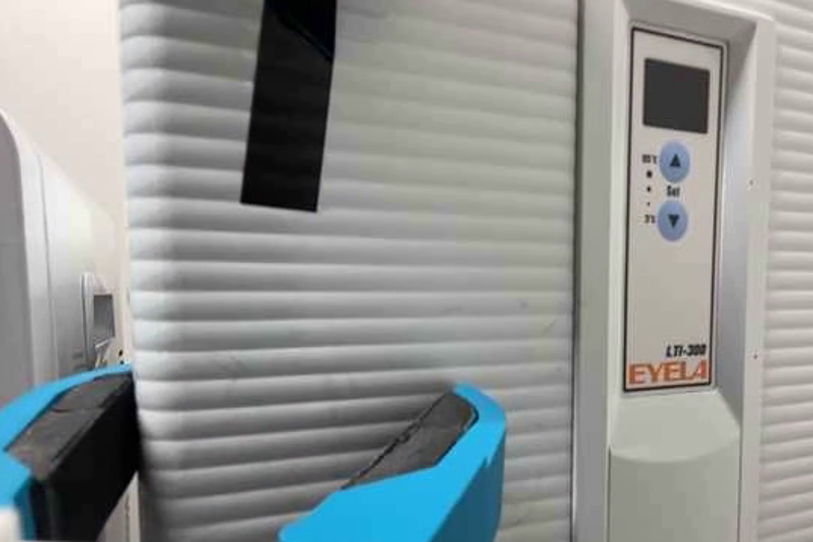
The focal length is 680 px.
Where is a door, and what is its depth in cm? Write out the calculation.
Location: (377, 255)
Edges: (133, 347), (571, 347)
Size in the image = 571 − 133 = 438 px
Real size ≈ 10.0 cm
Distance from the camera = focal length × real size ÷ size in the image = 680 × 10.0 ÷ 438 = 15.5 cm
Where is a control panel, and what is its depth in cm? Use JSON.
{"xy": [671, 210], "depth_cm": 18.6}
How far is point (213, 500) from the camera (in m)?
0.139
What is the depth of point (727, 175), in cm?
19.1
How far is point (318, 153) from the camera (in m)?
0.141
